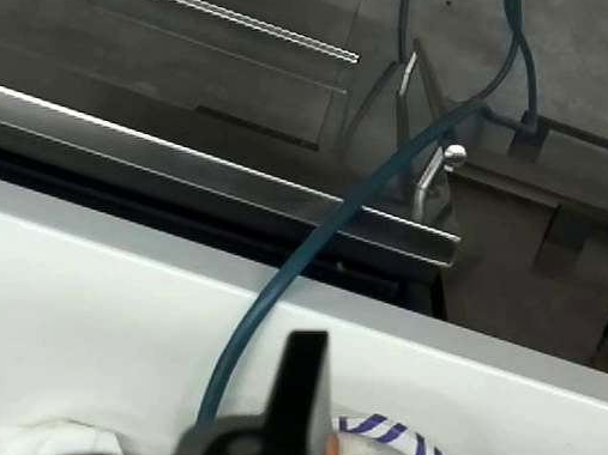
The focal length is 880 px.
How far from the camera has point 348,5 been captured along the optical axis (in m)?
1.24

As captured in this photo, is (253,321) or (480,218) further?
(480,218)

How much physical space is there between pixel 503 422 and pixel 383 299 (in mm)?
92

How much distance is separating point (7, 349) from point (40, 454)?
0.05 metres

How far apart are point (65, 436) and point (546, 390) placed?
0.778 feet

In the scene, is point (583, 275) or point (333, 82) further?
point (333, 82)

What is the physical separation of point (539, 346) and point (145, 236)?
0.721ft

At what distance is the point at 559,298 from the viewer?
584 millimetres

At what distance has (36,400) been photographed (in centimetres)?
45.0

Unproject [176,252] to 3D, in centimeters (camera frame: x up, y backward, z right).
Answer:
(-1.2, -43.7, -6.1)

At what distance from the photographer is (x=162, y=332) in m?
0.43

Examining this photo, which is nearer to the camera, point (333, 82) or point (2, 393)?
point (2, 393)

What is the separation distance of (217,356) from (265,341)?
25mm

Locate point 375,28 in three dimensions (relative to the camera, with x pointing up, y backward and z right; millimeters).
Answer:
(278, -1238, 102)

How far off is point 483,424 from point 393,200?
129mm

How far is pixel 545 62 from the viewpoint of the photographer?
1.23m

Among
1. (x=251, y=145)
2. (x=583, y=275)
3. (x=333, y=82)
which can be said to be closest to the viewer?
(x=251, y=145)

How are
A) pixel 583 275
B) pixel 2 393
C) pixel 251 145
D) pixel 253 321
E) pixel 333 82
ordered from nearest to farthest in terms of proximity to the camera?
pixel 253 321, pixel 2 393, pixel 251 145, pixel 583 275, pixel 333 82

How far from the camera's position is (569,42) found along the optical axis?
1218mm

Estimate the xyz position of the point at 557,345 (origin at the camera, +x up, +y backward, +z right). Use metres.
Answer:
(-0.067, -0.488, 0.145)

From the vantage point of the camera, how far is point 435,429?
435 millimetres

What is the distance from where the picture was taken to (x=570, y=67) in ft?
4.03

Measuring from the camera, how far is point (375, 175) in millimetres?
465
